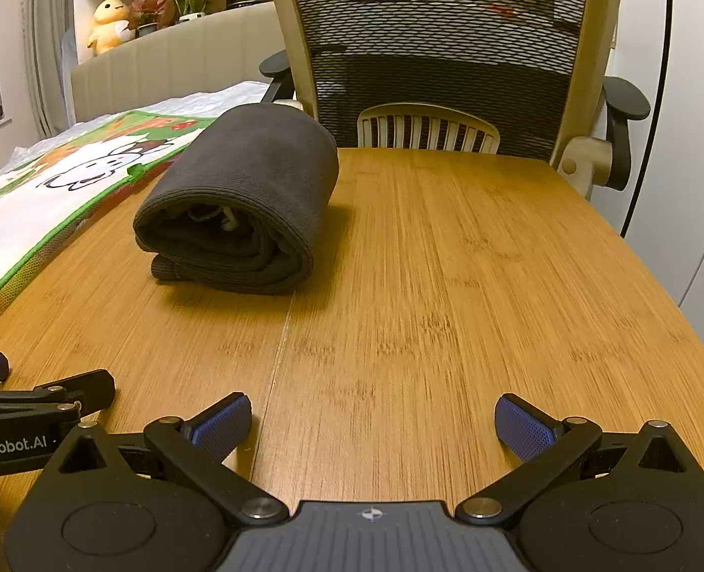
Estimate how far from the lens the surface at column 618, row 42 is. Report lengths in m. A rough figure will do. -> 0.80 meters
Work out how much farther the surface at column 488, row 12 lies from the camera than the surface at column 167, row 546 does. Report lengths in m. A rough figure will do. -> 0.29 meters
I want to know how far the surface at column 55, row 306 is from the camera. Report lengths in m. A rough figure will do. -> 0.21 meters
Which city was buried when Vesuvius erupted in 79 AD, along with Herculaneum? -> Pompeii was buried along with Herculaneum.
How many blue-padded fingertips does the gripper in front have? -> two
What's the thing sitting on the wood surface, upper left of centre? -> a rolled-up dark grey cloth
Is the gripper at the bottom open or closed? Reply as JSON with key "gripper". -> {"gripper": "open"}
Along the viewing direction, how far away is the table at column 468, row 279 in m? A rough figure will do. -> 0.22 meters
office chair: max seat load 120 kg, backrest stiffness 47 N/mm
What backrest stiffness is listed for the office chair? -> 47 N/mm
